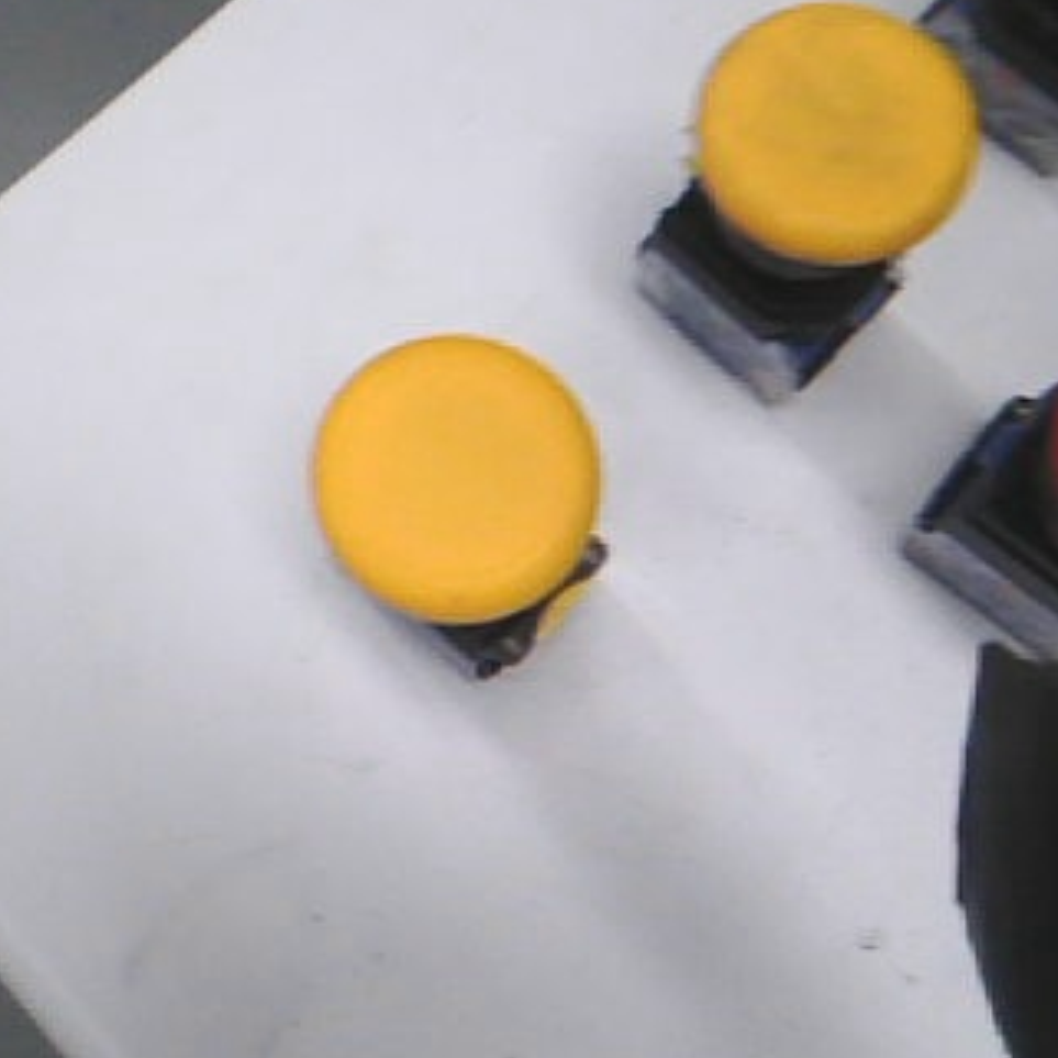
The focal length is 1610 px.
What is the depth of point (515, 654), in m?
0.24
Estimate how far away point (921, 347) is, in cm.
28.8
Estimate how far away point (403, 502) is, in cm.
20.7
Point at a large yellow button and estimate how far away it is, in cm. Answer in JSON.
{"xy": [838, 140], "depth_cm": 21.9}
